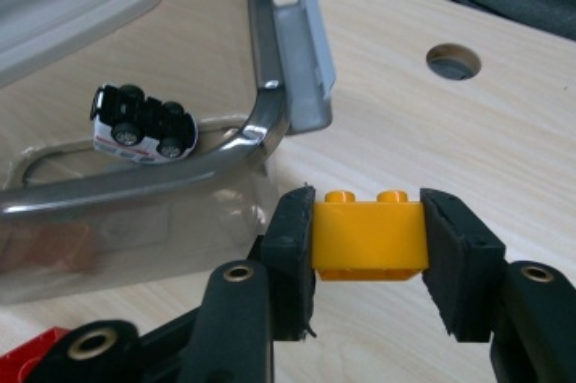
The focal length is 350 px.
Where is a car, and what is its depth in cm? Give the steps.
Position in the image: (142, 124)
Edge pixels: (131, 160), (152, 98)
Span in the image = √((152 − 131)² + (160 − 98)²) = 65 px
Actual span ≈ 4.6 cm
Distance from the camera = focal length × actual span / span in the image = 350 × 4.6 / 65 = 24.8 cm
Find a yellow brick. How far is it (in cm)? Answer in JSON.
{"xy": [367, 238], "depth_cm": 8.9}
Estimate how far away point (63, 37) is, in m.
0.325
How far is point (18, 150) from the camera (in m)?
0.273
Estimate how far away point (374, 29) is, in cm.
34.2
